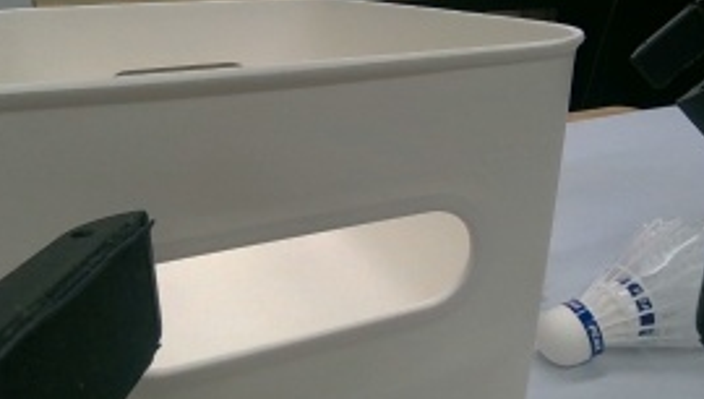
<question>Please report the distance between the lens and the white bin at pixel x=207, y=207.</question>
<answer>11.2 centimetres</answer>
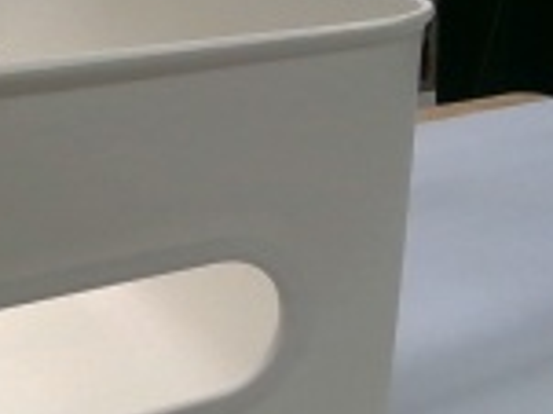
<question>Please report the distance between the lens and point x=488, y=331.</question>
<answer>33.5 centimetres</answer>
